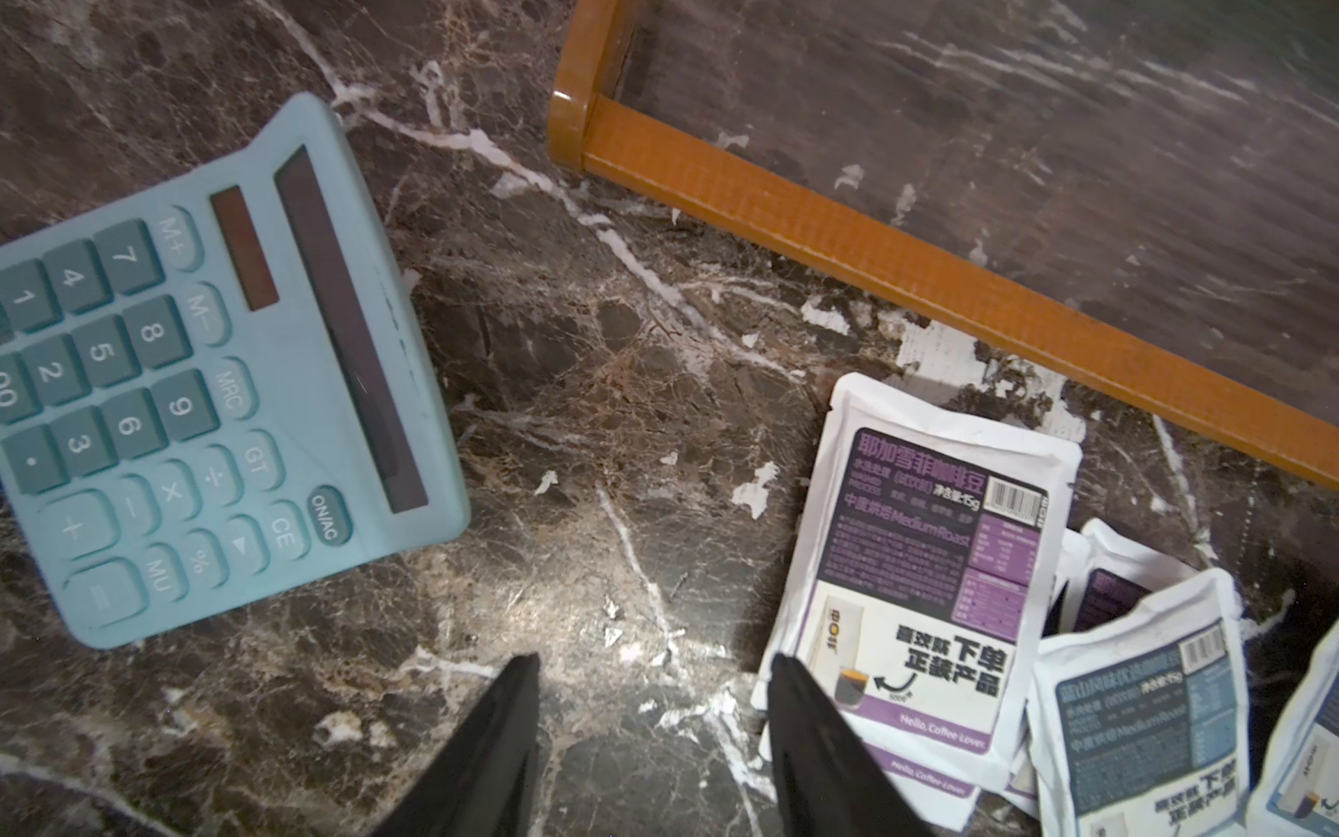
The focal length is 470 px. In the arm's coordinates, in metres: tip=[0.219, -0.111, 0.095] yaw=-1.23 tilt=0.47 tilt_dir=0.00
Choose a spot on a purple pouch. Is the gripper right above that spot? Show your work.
Purple pouch: at (935, 572)
Spot straight below the gripper: (617, 552)
Offset right in the image ≈ 0.118 m
Offset up in the image ≈ -0.007 m
Image right, in the arm's axes = (cos(yaw), sin(yaw)) = (cos(-1.23), sin(-1.23)) = (0.334, -0.942)
Image up, in the arm's axes = (-sin(yaw), cos(yaw)) = (0.942, 0.334)
Move = offset right · image right + offset up · image up = 0.118 · (0.334, -0.942) + (-0.007) · (0.942, 0.334) = (0.033, -0.113) m
Goal = tip + move = (0.219, -0.111) + (0.033, -0.113) = (0.252, -0.224) m
Length of the move = √(0.033² + (-0.113)²) = 0.118 m
Lined up (within 0.02 m)? 0.118 ≥ 0.02, so no
